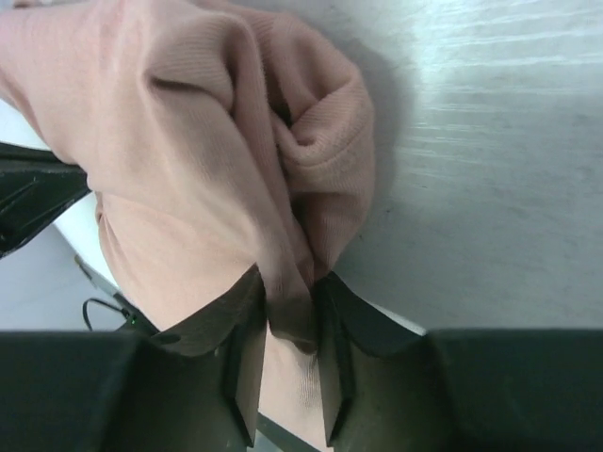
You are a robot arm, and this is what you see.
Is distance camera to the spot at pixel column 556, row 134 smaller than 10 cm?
yes

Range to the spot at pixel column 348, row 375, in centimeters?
Around 6.8 cm.

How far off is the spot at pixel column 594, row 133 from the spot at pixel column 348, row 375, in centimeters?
~6.1 cm

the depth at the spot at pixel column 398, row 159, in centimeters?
9.4 cm from the camera.

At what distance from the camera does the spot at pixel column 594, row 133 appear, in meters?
It's roughly 0.063 m from the lens.

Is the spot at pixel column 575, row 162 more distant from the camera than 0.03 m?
yes

